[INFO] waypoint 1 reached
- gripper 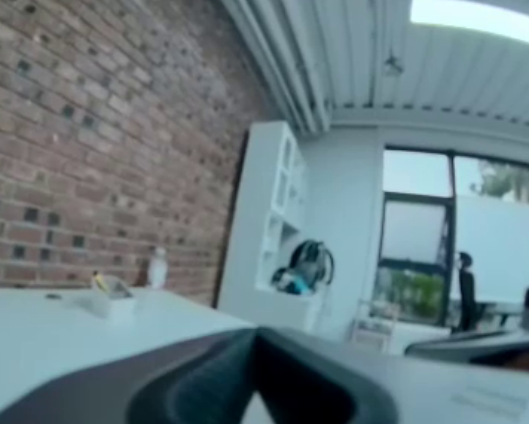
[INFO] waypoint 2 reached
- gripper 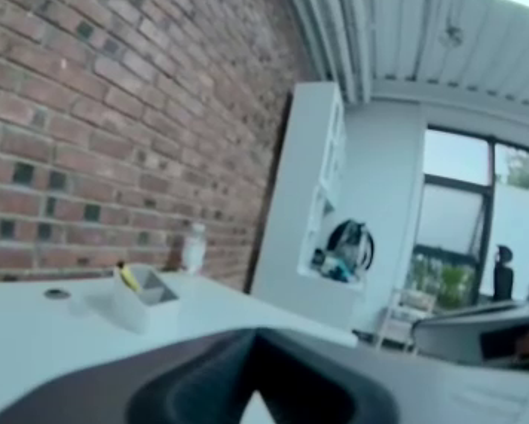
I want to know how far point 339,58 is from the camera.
172.2 cm
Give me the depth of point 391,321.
184.8 cm
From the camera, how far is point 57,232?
38.7 cm
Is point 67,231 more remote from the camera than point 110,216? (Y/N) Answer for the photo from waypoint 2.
N
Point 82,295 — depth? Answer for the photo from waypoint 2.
37.0 cm
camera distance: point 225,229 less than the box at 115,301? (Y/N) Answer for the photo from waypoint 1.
N
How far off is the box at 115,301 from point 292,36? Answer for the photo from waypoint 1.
195.8 cm
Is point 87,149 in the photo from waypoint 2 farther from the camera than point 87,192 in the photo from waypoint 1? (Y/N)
N
